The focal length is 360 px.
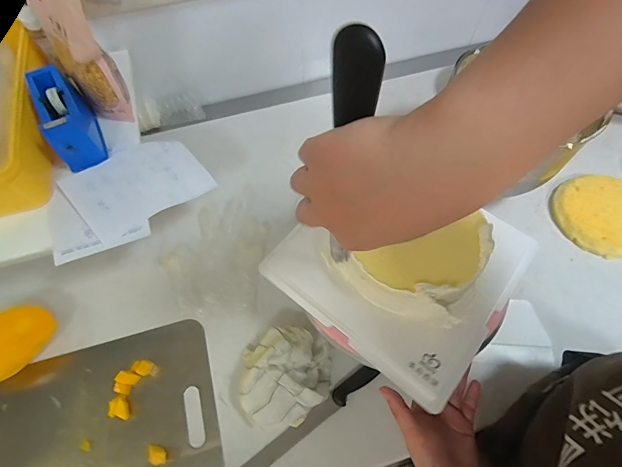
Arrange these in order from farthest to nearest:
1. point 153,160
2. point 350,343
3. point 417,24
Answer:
point 417,24 → point 153,160 → point 350,343

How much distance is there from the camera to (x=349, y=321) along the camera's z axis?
0.45 meters

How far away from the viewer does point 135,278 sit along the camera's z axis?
0.62 m

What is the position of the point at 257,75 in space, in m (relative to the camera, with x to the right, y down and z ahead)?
(-0.128, -0.374, 0.851)

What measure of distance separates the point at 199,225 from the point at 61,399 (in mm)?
342

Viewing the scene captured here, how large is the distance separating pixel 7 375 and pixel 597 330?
36.45 inches

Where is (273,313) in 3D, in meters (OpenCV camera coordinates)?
(-0.063, 0.134, 0.600)

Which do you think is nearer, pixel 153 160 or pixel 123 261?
pixel 153 160

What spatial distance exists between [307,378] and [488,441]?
0.838 feet

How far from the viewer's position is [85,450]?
1.691 ft

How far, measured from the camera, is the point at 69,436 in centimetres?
52.3

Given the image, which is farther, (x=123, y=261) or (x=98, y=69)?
(x=123, y=261)

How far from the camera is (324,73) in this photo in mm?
866

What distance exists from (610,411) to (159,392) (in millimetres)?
551

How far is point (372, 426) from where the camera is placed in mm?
526

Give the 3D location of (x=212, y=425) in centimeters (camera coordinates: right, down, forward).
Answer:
(-14.6, 28.3, 53.2)

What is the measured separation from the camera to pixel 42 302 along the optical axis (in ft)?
2.03

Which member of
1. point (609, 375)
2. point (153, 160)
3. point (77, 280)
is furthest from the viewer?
point (77, 280)

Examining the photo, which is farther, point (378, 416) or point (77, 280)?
point (77, 280)

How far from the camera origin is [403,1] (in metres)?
0.78

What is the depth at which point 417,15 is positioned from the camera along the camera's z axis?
83.0cm

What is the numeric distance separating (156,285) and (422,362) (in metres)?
0.45

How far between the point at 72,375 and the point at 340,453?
0.43 meters
